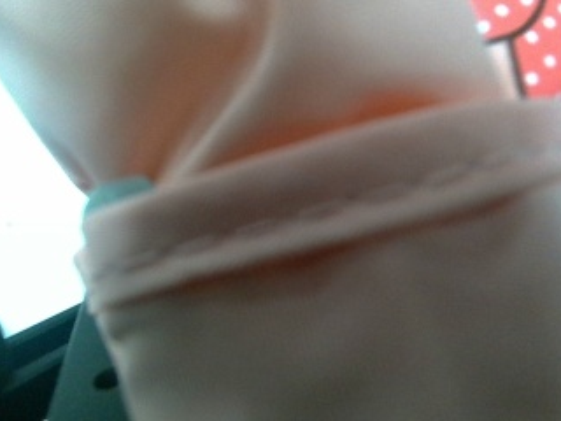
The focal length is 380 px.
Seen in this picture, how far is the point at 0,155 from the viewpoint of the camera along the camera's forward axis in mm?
214

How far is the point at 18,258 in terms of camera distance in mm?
202

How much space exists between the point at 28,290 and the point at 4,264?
20 millimetres

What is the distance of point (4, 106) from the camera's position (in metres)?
0.220

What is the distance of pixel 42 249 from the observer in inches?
8.01

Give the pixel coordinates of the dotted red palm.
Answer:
(539,44)

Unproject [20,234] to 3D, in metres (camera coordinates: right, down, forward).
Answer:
(-0.140, 0.013, 0.205)

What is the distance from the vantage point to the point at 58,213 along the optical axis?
0.208m

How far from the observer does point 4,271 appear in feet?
0.655

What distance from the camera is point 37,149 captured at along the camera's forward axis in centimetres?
21.6

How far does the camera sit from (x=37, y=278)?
0.656ft

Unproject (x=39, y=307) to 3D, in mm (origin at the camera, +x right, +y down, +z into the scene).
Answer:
(-125, 50, 196)
